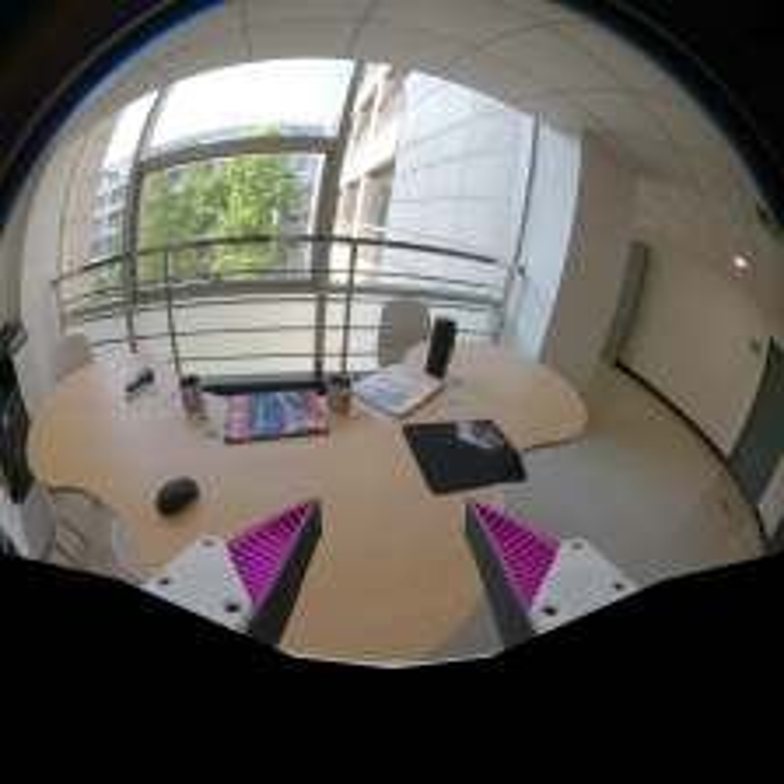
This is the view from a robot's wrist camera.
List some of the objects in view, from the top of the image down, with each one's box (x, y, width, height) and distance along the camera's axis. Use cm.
1. white chair: [378, 298, 52, 70], 181.0 cm
2. black cylindrical speaker: [427, 315, 31, 59], 105.1 cm
3. white book: [354, 364, 90, 49], 100.1 cm
4. mug: [178, 374, 25, 36], 70.4 cm
5. mug: [326, 378, 28, 32], 82.2 cm
6. red and blue magazine: [224, 388, 105, 56], 77.4 cm
7. black mouse pad: [402, 420, 123, 74], 75.6 cm
8. black computer mouse: [158, 476, 42, 38], 47.8 cm

